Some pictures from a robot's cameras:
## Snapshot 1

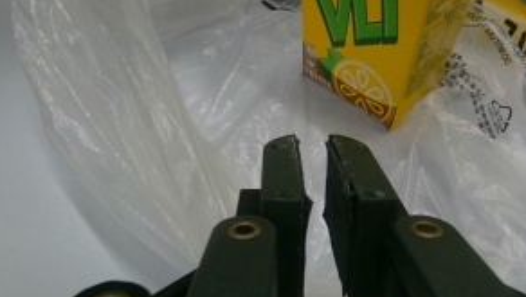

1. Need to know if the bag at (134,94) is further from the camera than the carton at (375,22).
yep
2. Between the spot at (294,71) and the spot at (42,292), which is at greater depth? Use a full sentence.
From the camera's viewpoint, the farther of the spot at (294,71) and the spot at (42,292) is the spot at (294,71).
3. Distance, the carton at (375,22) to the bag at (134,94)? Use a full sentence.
The 3D distance between the carton at (375,22) and the bag at (134,94) comes to 14.2 centimeters.
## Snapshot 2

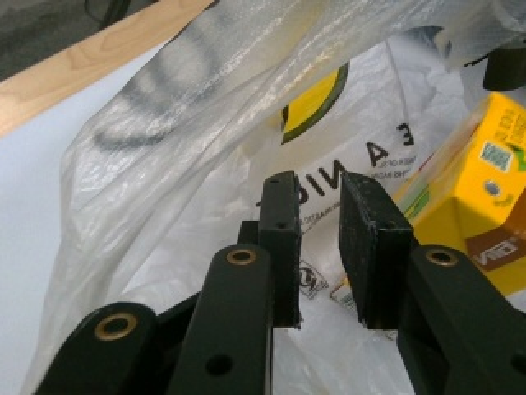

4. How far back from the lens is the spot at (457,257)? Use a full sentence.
The spot at (457,257) is at a depth of 7.0 centimeters.
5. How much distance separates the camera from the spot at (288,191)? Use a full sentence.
From the lens, the spot at (288,191) is about 9.5 centimeters away.
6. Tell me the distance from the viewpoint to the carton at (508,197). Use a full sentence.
The image puts the carton at (508,197) at a depth of 10.4 centimeters.
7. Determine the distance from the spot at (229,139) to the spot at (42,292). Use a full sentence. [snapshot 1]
The straight-line distance between the spot at (229,139) and the spot at (42,292) is 10.3 centimeters.
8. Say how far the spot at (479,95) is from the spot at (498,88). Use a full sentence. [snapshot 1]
A string stretched from the spot at (479,95) to the spot at (498,88) would measure 0.9 centimeters.
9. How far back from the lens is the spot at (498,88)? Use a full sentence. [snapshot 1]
Relative to the camera, the spot at (498,88) sits at a depth of 17.9 centimeters.
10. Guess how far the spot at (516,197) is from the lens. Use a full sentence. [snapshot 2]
The range from the camera to the spot at (516,197) is 10.5 centimeters.
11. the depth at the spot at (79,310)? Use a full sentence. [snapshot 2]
The spot at (79,310) lies at roughly 17.2 centimeters from the camera.
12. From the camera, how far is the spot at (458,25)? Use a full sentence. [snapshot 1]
The z-distance from the camera to the spot at (458,25) is 16.4 centimeters.
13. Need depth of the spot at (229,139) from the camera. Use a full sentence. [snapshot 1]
From the look of it, the spot at (229,139) is 20.0 centimeters from the camera.
